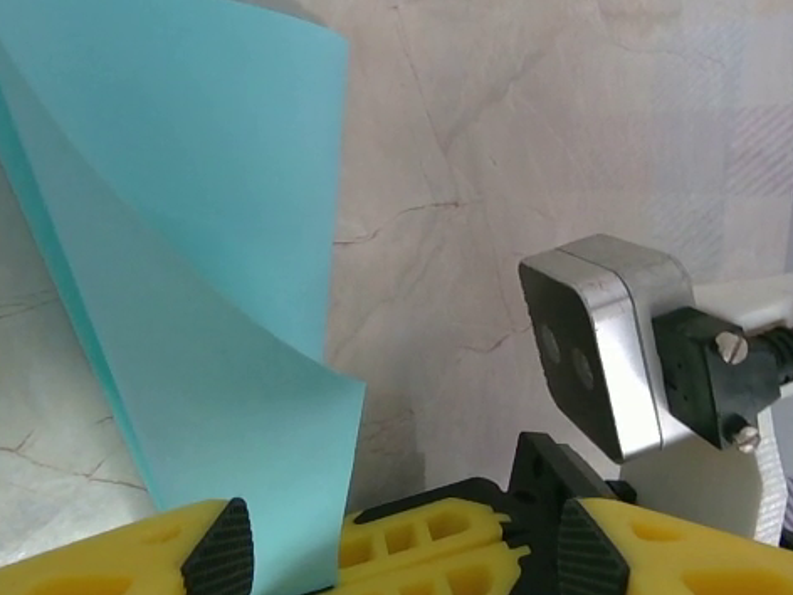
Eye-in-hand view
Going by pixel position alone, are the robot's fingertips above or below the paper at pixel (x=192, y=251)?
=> below
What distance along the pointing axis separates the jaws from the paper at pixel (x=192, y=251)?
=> ~5.0cm
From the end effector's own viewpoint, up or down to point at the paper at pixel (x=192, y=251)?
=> up
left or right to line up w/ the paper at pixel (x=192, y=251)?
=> left
